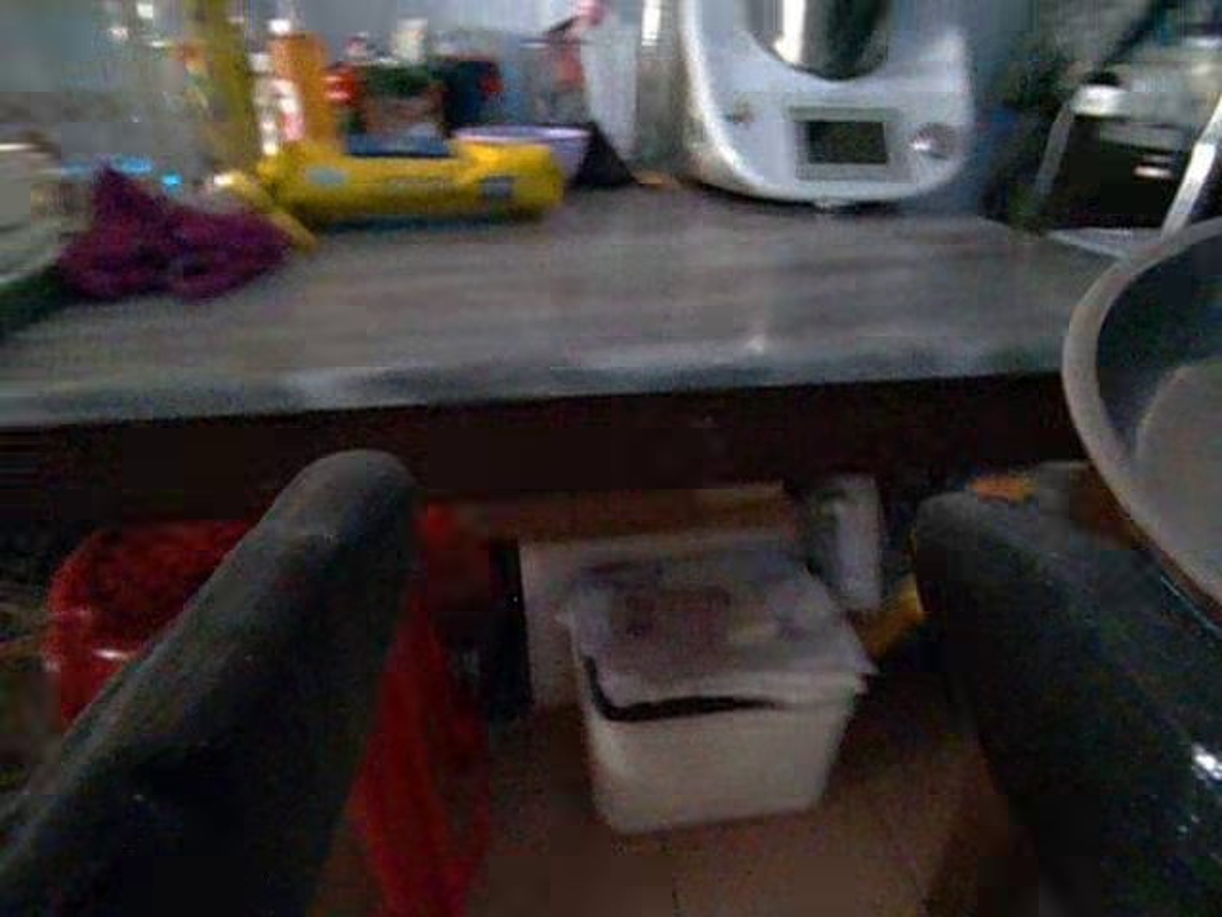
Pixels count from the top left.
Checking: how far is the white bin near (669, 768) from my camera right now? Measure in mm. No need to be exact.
898 mm
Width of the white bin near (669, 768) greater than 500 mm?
No
